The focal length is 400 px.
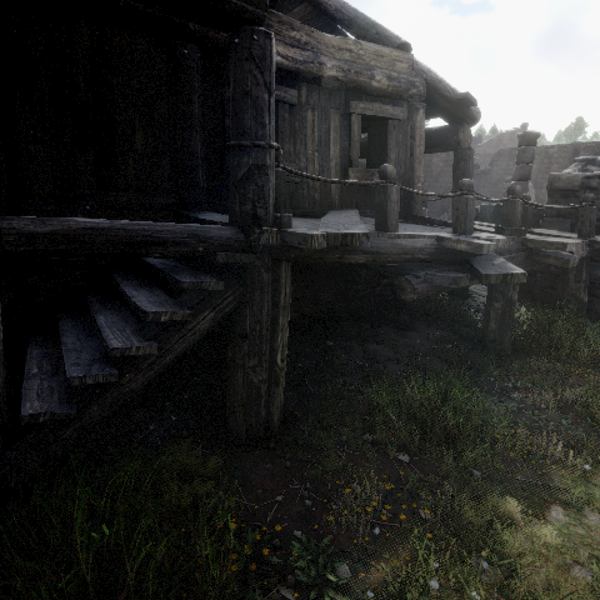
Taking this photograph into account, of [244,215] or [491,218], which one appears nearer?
[244,215]

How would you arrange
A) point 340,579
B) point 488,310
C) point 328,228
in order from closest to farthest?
point 340,579 → point 328,228 → point 488,310

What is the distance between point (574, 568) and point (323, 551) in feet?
5.41

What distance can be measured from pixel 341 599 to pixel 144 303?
8.55ft

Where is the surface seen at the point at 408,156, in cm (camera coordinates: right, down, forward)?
(210, -283, 797)

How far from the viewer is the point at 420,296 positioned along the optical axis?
5.14 meters

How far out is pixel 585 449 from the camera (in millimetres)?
4367

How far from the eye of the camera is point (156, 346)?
3.23 meters

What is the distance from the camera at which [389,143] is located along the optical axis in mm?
7558

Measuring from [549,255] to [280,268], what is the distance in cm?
461

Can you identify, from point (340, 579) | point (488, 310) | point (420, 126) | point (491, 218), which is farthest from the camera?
point (491, 218)

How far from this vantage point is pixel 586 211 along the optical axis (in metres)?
7.81

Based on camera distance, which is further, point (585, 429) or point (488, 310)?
point (488, 310)

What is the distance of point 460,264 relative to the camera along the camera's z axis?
564 cm

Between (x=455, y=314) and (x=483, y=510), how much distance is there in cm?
575

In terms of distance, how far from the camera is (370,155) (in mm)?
7881

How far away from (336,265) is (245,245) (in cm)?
342

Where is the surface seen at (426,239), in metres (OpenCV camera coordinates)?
(1.58, -0.78, 5.20)

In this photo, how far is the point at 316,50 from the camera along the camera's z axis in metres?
6.30

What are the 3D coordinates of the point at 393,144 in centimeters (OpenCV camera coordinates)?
(173, -295, 761)

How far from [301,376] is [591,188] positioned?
800cm

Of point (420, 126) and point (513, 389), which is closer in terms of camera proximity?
point (513, 389)

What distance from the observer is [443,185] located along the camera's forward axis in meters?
33.4
